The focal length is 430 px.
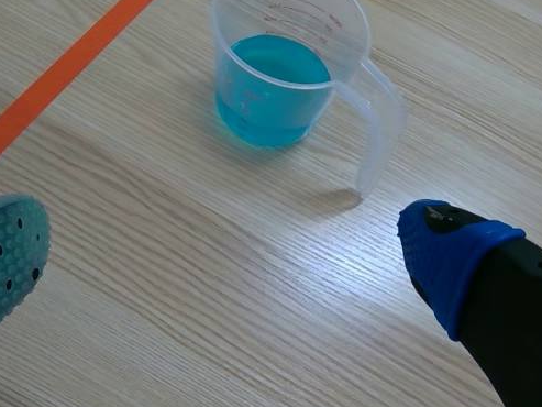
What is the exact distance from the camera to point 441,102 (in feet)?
1.157

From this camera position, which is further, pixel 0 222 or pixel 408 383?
pixel 408 383

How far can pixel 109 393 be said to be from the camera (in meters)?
0.233

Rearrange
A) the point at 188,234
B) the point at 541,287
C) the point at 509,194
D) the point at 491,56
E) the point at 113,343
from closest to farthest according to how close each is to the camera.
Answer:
the point at 541,287
the point at 113,343
the point at 188,234
the point at 509,194
the point at 491,56

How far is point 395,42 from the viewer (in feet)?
1.214

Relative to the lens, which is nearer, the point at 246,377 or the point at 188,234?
the point at 246,377

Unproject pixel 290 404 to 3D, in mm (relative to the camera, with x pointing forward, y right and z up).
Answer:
(247, 11, -115)

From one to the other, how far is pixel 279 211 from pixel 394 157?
100mm

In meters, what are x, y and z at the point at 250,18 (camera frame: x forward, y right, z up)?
(0.287, -0.014, 0.124)

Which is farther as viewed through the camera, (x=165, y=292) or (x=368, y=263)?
(x=368, y=263)

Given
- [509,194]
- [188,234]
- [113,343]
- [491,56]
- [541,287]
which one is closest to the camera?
[541,287]

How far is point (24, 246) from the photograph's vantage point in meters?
0.098

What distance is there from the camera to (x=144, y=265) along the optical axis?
0.263 meters

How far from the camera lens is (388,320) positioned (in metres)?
0.275

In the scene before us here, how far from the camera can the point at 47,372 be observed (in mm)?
232

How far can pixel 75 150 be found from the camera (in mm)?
284

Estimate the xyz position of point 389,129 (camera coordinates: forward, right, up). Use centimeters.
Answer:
(24.6, 6.8, 4.2)

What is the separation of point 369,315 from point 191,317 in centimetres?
11.2

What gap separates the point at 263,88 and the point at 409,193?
142mm

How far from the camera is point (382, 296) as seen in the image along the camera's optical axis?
0.281m

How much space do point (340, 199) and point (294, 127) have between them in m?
0.063

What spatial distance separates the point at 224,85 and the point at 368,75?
0.281 ft

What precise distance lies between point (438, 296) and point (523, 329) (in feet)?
0.081
